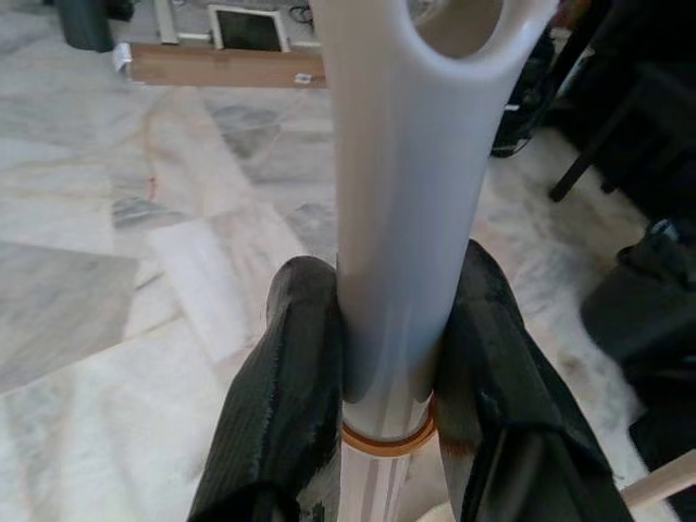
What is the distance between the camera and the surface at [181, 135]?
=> around 1150 mm
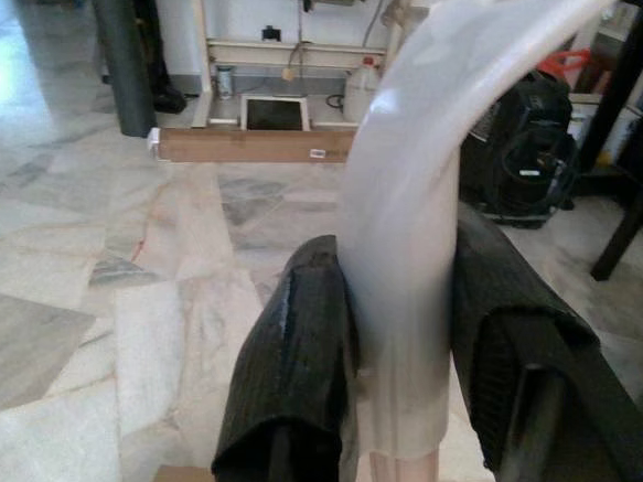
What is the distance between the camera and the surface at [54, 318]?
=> around 920 mm
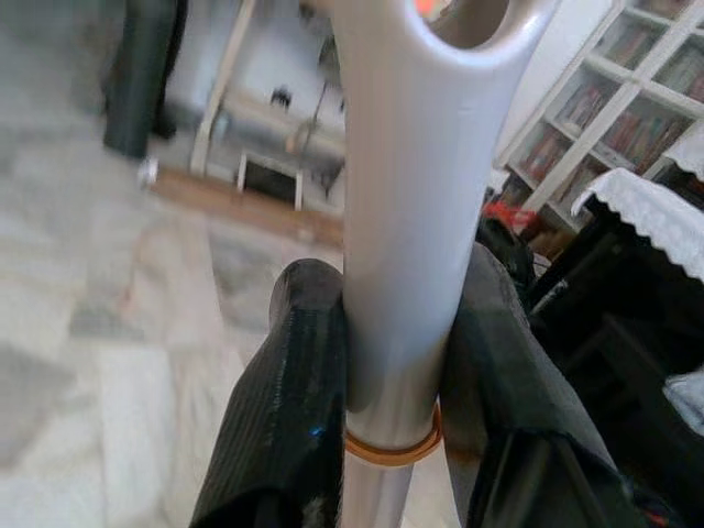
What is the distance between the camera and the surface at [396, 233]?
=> around 67 mm
